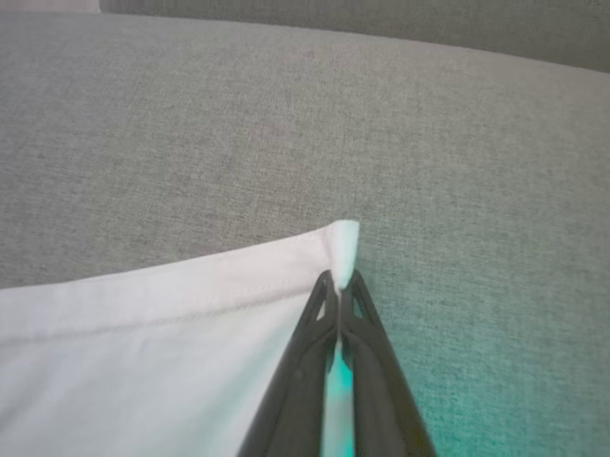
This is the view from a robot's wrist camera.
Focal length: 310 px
> Need depth of point column 65, row 33 from the camera. I need it in cm.
17.1 cm
> Estimate how far from the lens point column 496, row 277 is. I need it in cm.
9.7 cm
> How far away from the viewer does the white sleeve near column 138, row 343 sit? I need it in cm.
9.7 cm
> Camera-to-point column 305, row 109 range? I need it in cm.
13.2 cm
> Depth estimate for point column 565, row 386, please. I need it in cm.
8.3 cm
